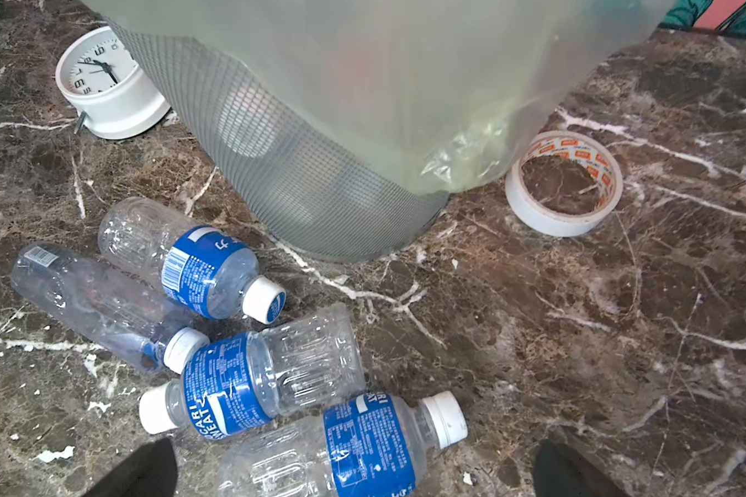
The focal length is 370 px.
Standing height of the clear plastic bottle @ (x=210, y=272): 6.4 cm
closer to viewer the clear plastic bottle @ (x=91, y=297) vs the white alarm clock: the clear plastic bottle
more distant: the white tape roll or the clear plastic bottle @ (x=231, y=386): the white tape roll
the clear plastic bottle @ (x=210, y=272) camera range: 28.1 cm
